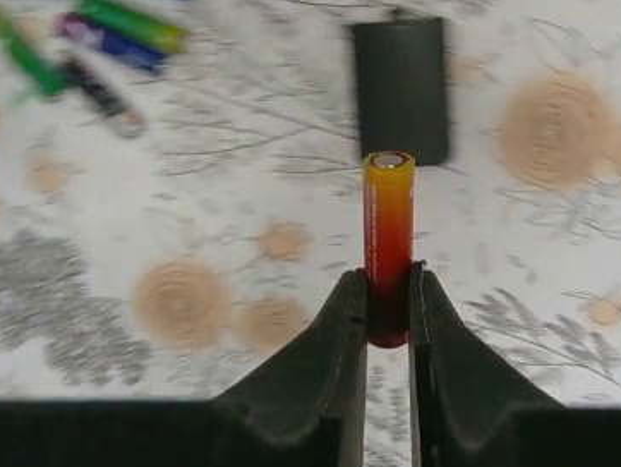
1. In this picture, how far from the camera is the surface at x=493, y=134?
25.6 cm
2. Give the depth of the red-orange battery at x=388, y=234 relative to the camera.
13.6 cm
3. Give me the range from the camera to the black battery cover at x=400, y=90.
25.4 cm
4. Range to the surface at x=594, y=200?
25.5 cm
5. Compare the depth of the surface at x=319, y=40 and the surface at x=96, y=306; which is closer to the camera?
The surface at x=319, y=40
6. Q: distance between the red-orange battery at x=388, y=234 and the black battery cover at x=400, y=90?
13.1 cm
